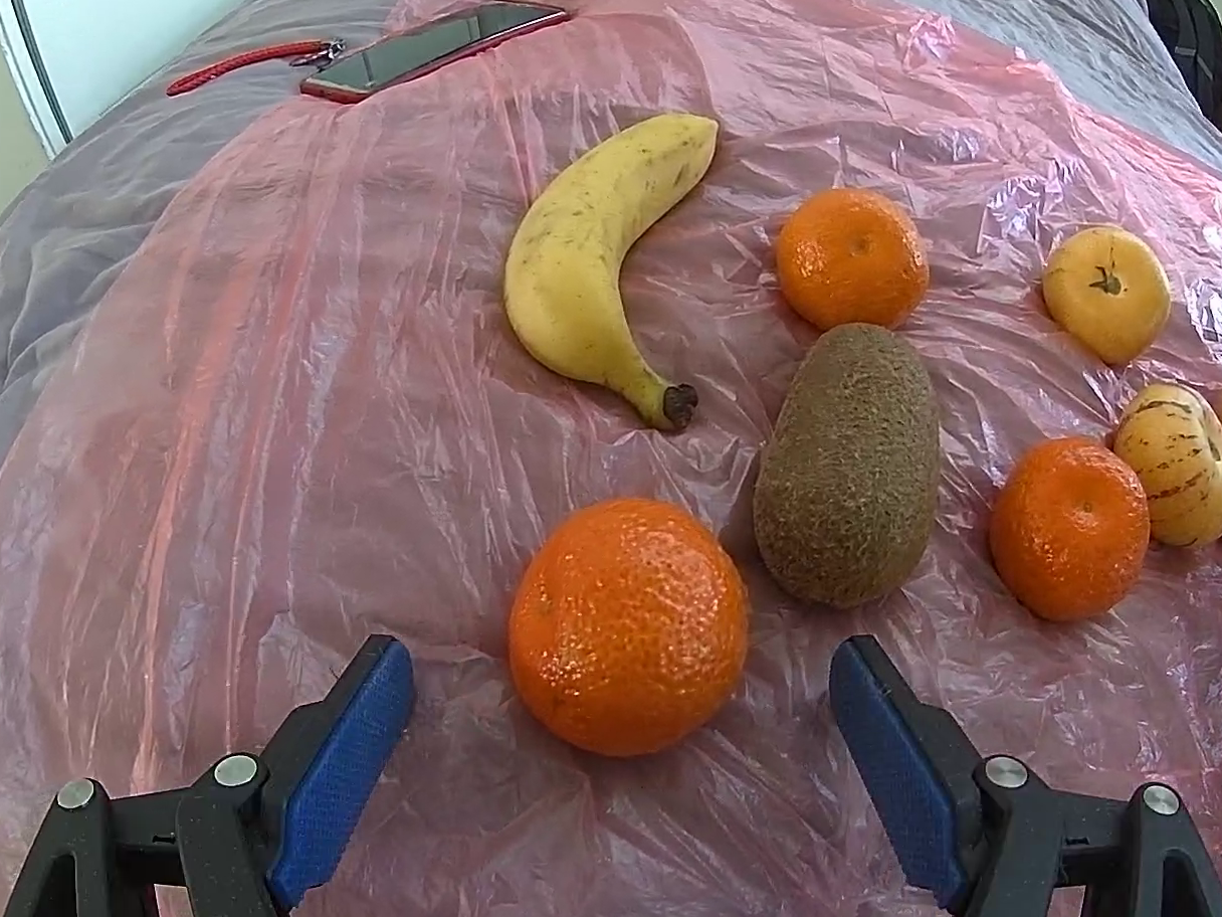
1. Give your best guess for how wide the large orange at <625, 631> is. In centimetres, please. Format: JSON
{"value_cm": 4.4}
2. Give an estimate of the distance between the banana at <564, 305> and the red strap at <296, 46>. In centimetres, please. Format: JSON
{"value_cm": 32.3}
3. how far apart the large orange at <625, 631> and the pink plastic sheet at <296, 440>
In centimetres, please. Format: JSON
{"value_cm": 9.1}
